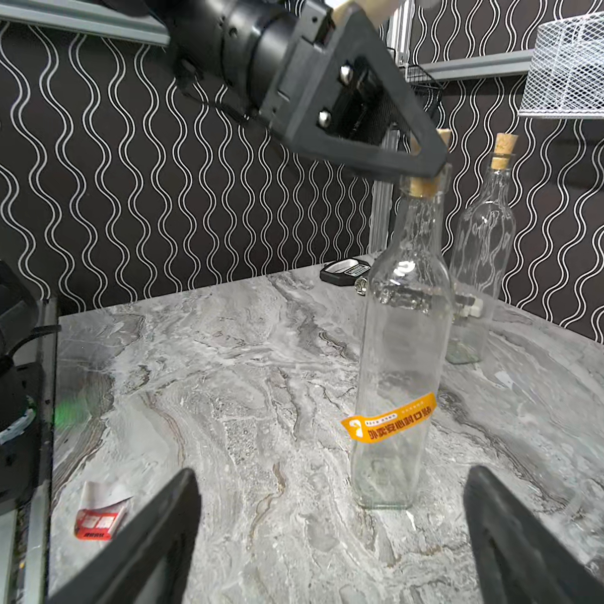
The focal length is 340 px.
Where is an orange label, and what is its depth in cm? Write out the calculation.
Pixel: (389, 419)
Edge pixels: (348, 434), (435, 408)
Size in pixels = √((435 − 348)² + (434 − 408)²) = 91 px
Actual size ≈ 6.4 cm
Depth = focal length × actual size ÷ size in pixels = 340 × 6.4 ÷ 91 = 23.9 cm
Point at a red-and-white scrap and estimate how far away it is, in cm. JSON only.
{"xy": [100, 515], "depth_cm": 26.9}
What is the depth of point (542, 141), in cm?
61.1
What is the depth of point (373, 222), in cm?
94.5
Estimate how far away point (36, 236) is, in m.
0.526
